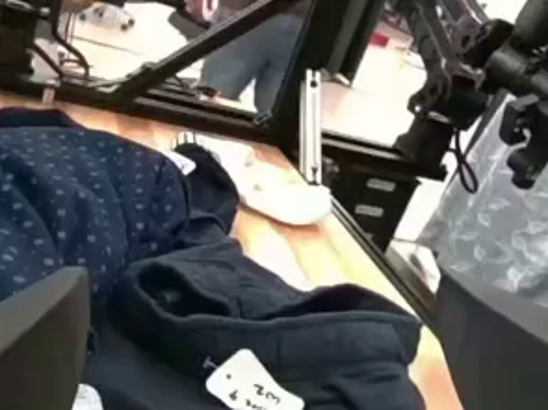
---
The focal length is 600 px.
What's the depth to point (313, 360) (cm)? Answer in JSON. {"estimate_cm": 35.8}
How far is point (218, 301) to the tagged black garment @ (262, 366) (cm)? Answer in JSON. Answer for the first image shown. {"estimate_cm": 5.0}
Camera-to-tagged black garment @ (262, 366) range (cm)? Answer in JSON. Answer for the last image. {"estimate_cm": 34.7}
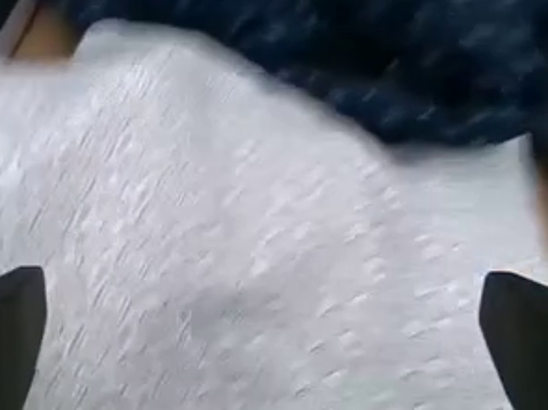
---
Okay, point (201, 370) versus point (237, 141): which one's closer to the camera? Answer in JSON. {"estimate": "point (201, 370)"}
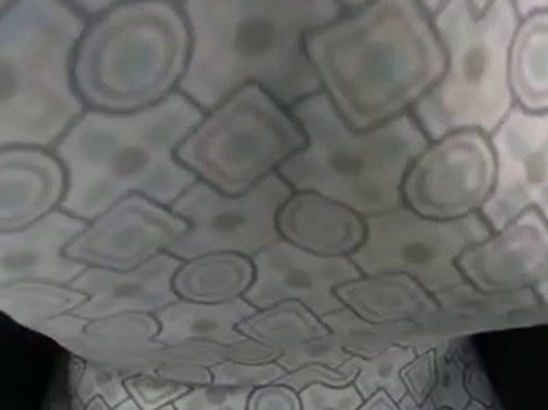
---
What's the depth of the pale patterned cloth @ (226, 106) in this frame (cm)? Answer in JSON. {"estimate_cm": 5.0}
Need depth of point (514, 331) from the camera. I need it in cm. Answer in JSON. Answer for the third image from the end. {"estimate_cm": 8.7}
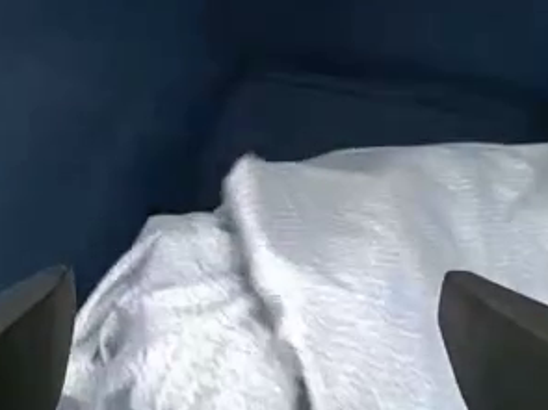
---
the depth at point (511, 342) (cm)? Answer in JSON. {"estimate_cm": 8.9}
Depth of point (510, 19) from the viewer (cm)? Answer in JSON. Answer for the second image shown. {"estimate_cm": 22.5}
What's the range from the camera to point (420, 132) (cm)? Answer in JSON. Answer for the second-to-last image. {"estimate_cm": 5.5}
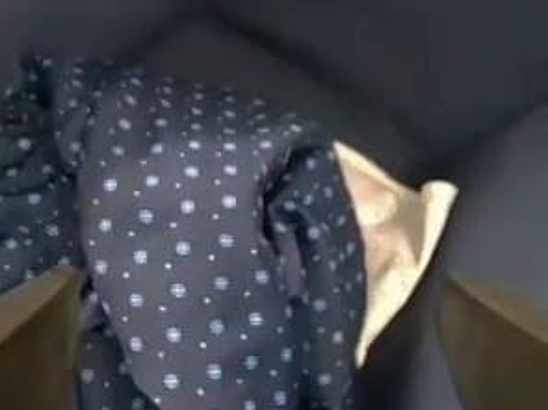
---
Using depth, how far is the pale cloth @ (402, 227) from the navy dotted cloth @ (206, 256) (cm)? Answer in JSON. {"estimate_cm": 19.7}
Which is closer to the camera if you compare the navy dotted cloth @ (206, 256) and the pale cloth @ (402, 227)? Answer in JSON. {"estimate": "navy dotted cloth"}
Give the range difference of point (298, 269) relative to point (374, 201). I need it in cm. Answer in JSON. {"estimate_cm": -16.1}
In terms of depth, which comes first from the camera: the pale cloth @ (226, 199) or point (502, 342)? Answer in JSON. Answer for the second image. {"estimate": "point (502, 342)"}
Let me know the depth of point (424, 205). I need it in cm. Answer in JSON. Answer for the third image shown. {"estimate_cm": 6.0}
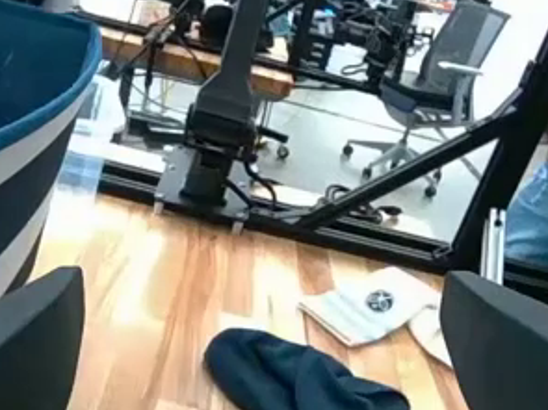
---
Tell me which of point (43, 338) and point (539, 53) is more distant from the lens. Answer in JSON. {"estimate": "point (539, 53)"}
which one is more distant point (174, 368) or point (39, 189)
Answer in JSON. {"estimate": "point (174, 368)"}
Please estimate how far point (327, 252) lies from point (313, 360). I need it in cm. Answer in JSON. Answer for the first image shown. {"estimate_cm": 24.8}
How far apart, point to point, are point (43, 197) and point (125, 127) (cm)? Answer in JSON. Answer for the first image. {"estimate_cm": 41.2}
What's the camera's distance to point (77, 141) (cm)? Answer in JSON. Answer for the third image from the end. {"estimate_cm": 25.9}
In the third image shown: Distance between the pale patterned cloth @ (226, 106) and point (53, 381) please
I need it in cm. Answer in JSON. {"estimate_cm": 6.4}
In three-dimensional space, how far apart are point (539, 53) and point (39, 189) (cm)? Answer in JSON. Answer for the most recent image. {"estimate_cm": 64.9}
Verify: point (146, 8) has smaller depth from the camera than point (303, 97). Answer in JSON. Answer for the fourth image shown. {"estimate": true}
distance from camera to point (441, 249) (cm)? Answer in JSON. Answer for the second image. {"estimate_cm": 20.9}
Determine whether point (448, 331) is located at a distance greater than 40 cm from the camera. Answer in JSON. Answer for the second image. {"estimate": false}
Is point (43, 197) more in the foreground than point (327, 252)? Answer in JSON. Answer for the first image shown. {"estimate": true}
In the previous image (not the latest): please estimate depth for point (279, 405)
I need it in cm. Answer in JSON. {"estimate_cm": 20.6}
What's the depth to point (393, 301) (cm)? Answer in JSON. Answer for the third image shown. {"estimate_cm": 6.9}
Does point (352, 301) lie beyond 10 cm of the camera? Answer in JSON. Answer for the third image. {"estimate": false}
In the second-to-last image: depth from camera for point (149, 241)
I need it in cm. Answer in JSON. {"estimate_cm": 20.3}
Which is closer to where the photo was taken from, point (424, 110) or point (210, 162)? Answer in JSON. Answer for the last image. {"estimate": "point (210, 162)"}
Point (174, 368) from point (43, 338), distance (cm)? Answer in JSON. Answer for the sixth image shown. {"estimate_cm": 49.6}
